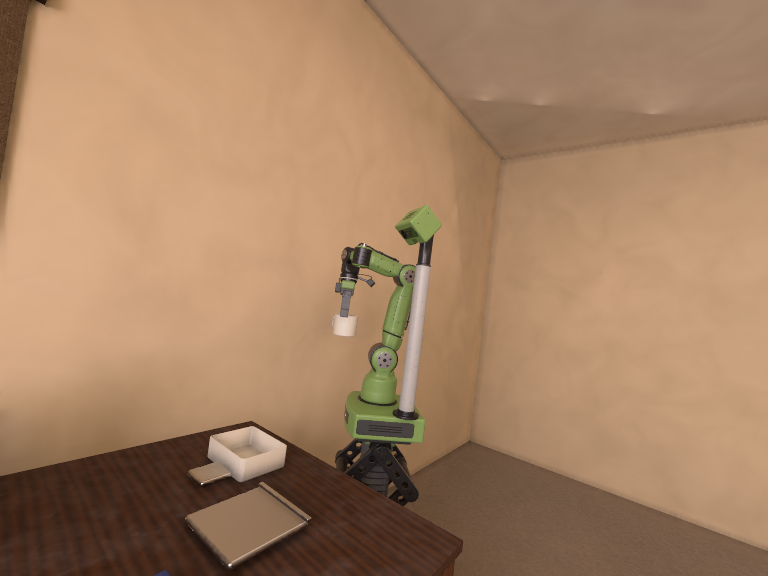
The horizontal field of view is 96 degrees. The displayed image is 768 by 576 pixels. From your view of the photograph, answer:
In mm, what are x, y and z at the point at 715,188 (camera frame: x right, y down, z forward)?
(2543, -763, 2654)

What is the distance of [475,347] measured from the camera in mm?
3558

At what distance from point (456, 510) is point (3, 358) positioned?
2448 millimetres

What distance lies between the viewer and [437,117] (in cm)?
263.9

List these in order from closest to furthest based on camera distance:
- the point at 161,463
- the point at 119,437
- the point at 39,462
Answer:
the point at 161,463 < the point at 39,462 < the point at 119,437

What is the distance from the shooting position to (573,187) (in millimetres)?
3260

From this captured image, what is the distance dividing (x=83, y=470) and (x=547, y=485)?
312.0 centimetres

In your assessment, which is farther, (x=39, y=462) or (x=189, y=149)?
(x=189, y=149)

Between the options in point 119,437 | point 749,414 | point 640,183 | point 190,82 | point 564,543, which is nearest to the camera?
point 119,437

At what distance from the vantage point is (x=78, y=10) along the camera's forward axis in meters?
1.022

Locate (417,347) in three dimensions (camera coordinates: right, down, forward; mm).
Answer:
(112, 199, 1154)

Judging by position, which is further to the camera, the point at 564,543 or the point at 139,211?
the point at 564,543

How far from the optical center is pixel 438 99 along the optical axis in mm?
2631

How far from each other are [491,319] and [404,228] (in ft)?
8.919

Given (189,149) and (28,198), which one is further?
(189,149)

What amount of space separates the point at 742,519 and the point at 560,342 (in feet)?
5.262

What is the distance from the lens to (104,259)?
1114 millimetres

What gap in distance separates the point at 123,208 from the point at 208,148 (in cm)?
38.6

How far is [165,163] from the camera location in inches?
48.40

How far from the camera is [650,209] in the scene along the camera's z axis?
2886mm

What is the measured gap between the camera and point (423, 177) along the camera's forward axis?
254.9cm

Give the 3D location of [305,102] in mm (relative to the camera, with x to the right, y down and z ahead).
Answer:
(-381, -900, 1679)

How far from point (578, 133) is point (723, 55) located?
104.7 centimetres
